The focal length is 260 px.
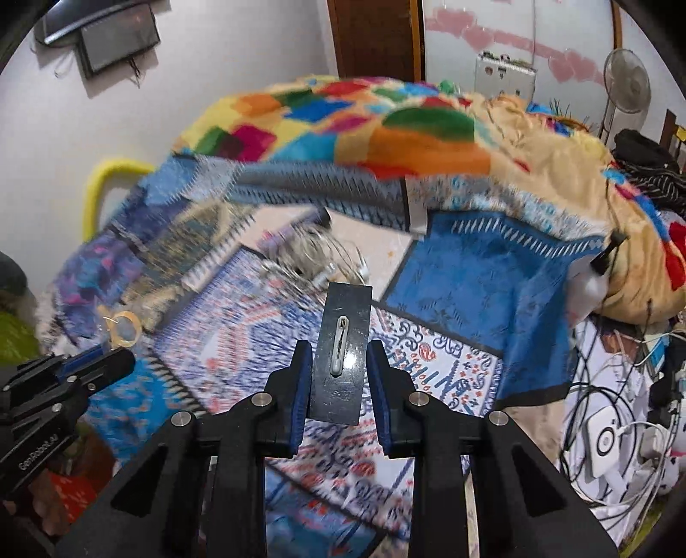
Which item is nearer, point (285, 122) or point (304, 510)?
point (304, 510)

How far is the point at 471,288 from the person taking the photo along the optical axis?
23.6 cm

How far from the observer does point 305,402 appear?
0.289ft

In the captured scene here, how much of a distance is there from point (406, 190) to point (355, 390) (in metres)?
0.291

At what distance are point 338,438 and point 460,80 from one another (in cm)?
200.5

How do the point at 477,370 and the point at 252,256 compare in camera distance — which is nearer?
the point at 477,370

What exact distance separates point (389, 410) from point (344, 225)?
0.260 m

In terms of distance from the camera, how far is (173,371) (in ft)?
0.735

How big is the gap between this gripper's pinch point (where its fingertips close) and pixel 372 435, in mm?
92

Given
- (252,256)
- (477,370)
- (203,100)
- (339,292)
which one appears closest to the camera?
(339,292)

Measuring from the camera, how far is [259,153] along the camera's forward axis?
0.513 meters

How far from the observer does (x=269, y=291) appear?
0.877 feet

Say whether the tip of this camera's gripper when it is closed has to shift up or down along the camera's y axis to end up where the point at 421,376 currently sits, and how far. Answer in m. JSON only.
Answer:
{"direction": "down", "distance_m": 0.037}

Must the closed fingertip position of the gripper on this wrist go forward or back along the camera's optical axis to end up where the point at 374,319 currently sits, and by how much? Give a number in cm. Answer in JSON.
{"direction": "forward", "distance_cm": 10.3}

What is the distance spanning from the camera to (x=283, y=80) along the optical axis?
5.241 ft

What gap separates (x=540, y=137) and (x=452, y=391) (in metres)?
0.547

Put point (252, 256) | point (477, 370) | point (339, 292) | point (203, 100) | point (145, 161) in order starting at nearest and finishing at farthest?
point (339, 292), point (477, 370), point (252, 256), point (145, 161), point (203, 100)

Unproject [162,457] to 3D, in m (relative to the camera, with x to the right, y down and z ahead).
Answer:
(-0.049, 0.049, 0.051)

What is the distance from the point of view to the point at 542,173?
1.148ft

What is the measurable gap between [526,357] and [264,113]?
0.716 metres

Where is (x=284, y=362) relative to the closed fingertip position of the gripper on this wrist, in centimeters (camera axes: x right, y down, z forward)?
(-4.5, 3.1, 9.1)

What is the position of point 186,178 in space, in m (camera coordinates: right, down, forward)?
(-0.393, -0.278, 0.579)

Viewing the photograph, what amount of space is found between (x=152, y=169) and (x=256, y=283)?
45.41 inches

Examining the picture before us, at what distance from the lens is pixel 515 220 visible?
270mm

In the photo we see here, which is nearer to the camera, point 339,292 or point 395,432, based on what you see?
point 395,432

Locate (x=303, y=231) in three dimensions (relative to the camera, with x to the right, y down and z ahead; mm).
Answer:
(-30, -51, 248)

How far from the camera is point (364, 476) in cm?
15.5
